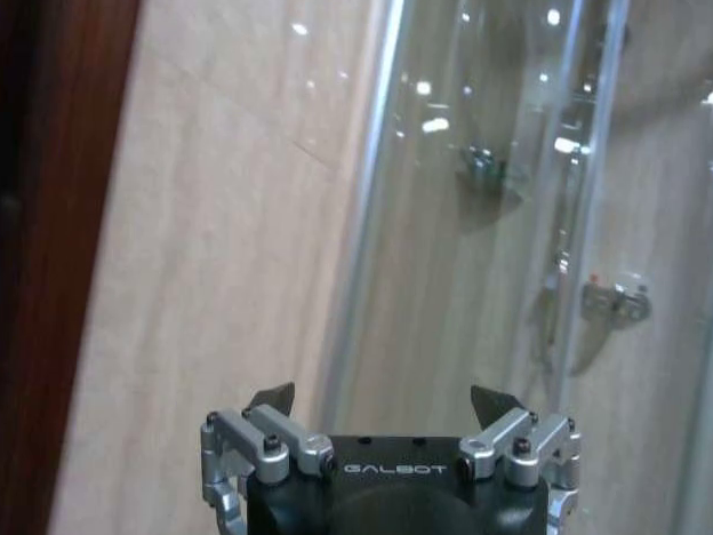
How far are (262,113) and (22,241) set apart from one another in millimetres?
324

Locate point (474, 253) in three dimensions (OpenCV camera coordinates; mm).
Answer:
(227, -21, 710)

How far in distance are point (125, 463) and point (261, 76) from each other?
18.02 inches

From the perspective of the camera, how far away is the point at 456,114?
77.1 centimetres

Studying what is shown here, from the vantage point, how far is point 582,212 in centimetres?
62.9

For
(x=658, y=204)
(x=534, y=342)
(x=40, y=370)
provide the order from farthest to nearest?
1. (x=658, y=204)
2. (x=534, y=342)
3. (x=40, y=370)

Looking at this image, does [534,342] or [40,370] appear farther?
[534,342]

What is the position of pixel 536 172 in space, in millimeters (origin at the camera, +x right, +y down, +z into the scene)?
(326, -130, 666)

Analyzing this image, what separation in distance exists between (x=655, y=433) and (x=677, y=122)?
65.5 centimetres

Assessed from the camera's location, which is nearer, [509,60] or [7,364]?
[7,364]

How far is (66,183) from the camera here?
410mm

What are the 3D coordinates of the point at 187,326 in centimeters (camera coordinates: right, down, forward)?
(-24.5, 6.4, 54.3)

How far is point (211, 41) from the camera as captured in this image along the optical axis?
51.5 cm

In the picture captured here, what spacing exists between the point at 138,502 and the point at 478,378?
21.96 inches

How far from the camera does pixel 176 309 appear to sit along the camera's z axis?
52.8cm

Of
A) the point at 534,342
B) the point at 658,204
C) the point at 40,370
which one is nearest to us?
the point at 40,370

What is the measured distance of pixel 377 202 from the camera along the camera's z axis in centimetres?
81.6

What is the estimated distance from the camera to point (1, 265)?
41.4 centimetres

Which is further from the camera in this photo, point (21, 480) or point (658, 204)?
point (658, 204)

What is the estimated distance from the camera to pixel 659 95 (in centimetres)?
111.3

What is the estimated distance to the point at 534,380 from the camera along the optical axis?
618 millimetres

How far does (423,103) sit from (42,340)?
71.2 centimetres

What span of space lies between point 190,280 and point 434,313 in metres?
0.445
